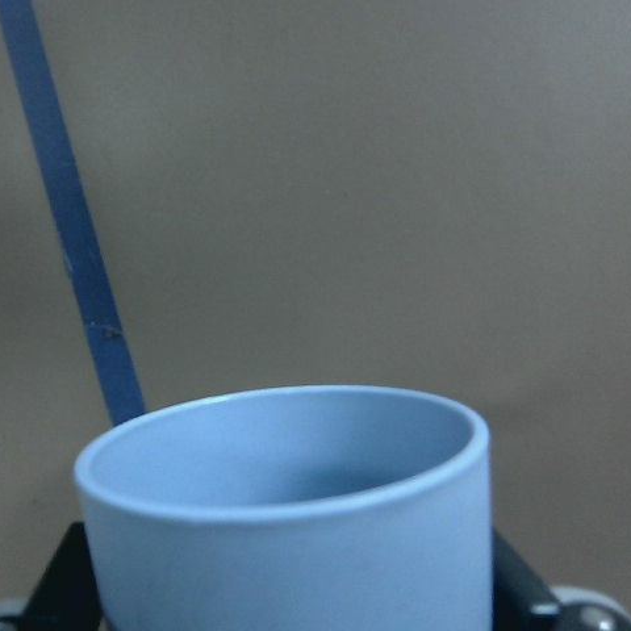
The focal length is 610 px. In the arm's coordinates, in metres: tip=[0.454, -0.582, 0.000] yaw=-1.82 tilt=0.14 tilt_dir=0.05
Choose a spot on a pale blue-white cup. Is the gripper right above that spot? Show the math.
Pale blue-white cup: at (292, 526)
Where the gripper would land: (274, 535)
Error right in the image ≈ 0.001 m
Error up in the image ≈ 0.023 m
Image right, in the arm's axes = (cos(yaw), sin(yaw)) = (cos(-1.82), sin(-1.82)) = (-0.247, -0.969)
Image up, in the arm's axes = (-sin(yaw), cos(yaw)) = (0.969, -0.247)
Move = error right · image right + error up · image up = 0.001 · (-0.247, -0.969) + 0.023 · (0.969, -0.247) = (0.022, -0.007) m
Target = tip + move = (0.454, -0.582) + (0.022, -0.007) = (0.476, -0.589) m
Length of the move = √(0.022² + (-0.007)²) = 0.023 m
Lined up (within 0.02 m)? 0.023 ≥ 0.02, so no
